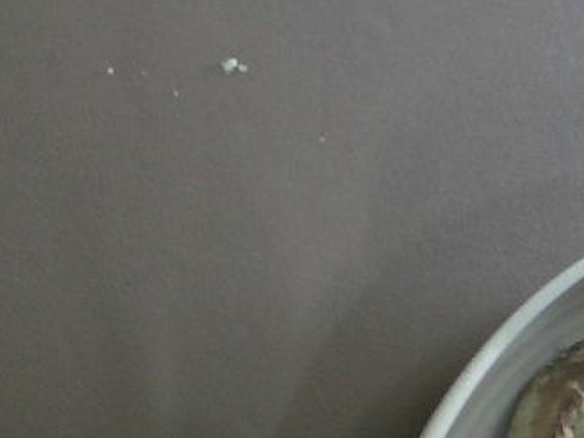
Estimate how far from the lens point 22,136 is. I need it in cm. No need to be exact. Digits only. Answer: 16
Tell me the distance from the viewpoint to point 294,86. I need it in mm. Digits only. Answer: 182
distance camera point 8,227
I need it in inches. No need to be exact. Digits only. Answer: 6
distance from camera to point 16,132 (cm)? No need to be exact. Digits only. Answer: 16
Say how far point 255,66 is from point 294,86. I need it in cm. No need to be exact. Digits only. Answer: 1
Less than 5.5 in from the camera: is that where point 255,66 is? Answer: Nope
